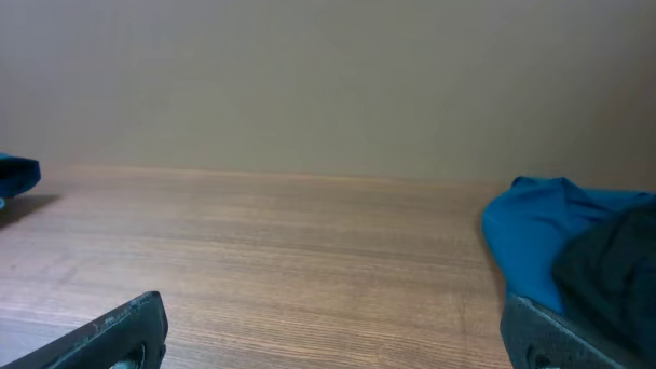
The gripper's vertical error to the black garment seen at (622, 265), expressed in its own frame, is 0.121 meters down.
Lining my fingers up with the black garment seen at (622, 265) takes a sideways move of 0.243 meters to the right.
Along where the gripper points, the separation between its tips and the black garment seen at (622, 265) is 0.175 meters.
